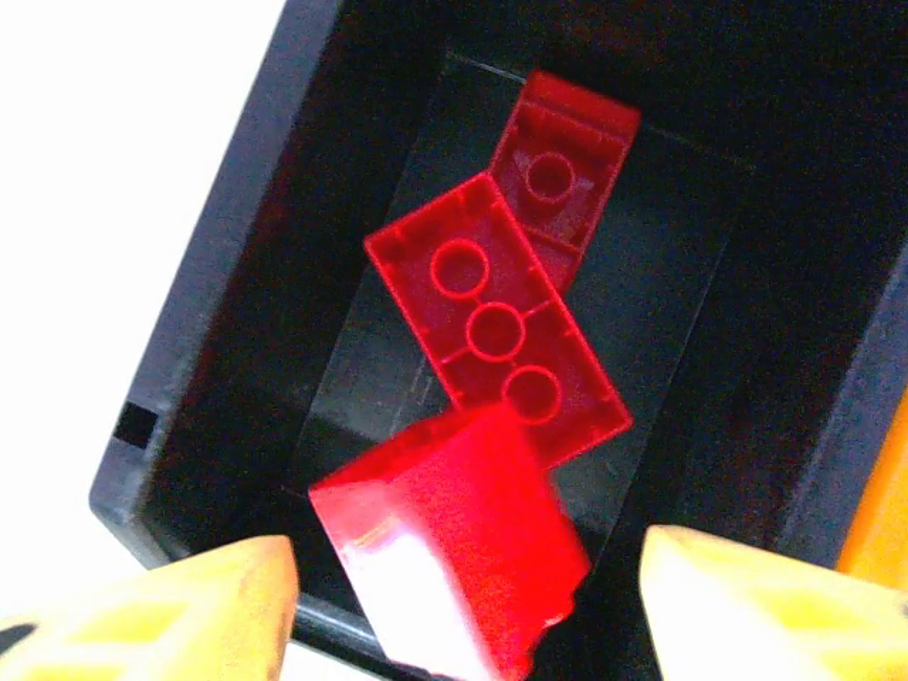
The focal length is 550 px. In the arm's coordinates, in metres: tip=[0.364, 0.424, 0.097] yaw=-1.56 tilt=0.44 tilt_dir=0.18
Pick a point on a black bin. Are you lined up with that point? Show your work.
Black bin: at (213, 327)
Where the gripper would land: (486, 460)
Offset right in the picture: about -0.045 m
Offset up in the picture: about 0.039 m
Picture right, in the arm's axes = (cos(yaw), sin(yaw)) = (cos(-1.56), sin(-1.56)) = (0.011, -1.000)
Picture up, in the arm's axes = (-sin(yaw), cos(yaw)) = (1.000, 0.011)
Move = offset right * picture right + offset up * picture up = -0.045 * (0.011, -1.000) + 0.039 * (1.000, 0.011) = (0.039, 0.045) m
New position = tip + move = (0.364, 0.424) + (0.039, 0.045) = (0.403, 0.469) m
Distance to move = sqrt(0.039^2 + 0.045^2) = 0.060 m
Lined up (within 0.02 m)? 0.060 >= 0.02, so no
